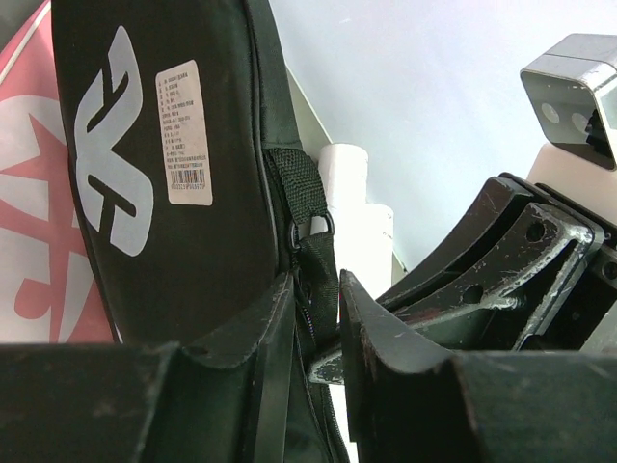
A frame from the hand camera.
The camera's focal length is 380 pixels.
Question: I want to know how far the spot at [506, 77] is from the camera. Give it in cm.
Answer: 47.6 centimeters

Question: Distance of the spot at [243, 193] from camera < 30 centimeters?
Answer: yep

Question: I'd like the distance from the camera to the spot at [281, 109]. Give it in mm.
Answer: 151 millimeters

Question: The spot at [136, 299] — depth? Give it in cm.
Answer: 21.7 centimeters

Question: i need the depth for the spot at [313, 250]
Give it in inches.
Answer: 5.9 inches

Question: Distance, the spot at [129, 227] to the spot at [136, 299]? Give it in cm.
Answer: 4.2 centimeters

